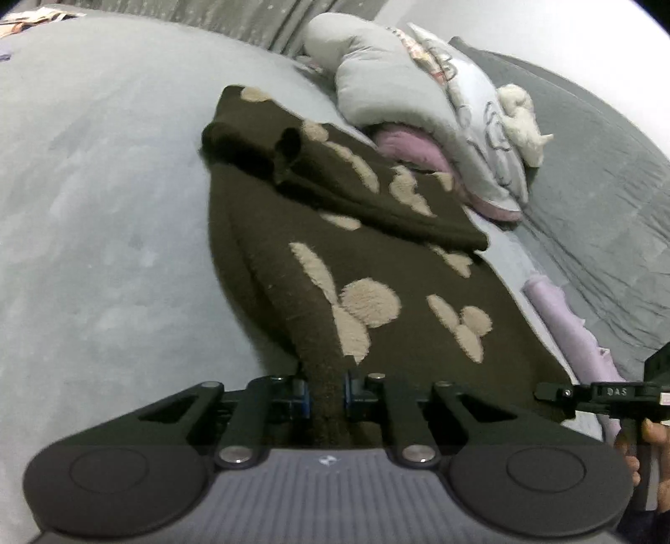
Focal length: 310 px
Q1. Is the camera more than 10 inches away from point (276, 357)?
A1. No.

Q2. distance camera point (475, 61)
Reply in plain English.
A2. Around 43.2 inches.

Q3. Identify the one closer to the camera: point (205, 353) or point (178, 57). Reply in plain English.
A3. I'd say point (205, 353).

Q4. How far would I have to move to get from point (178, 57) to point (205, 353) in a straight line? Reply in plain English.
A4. About 25.6 inches apart.

